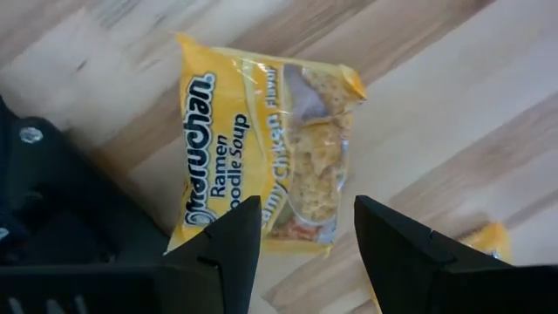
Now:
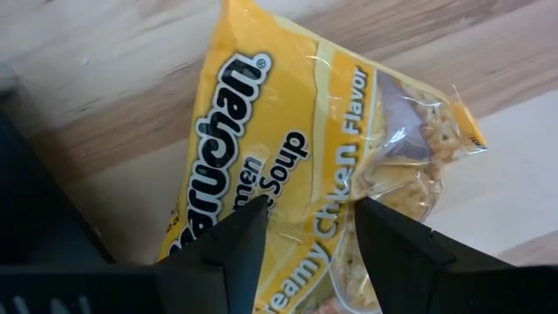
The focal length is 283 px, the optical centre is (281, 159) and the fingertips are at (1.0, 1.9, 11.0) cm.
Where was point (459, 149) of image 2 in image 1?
[348, 104]
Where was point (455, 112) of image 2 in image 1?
[342, 81]
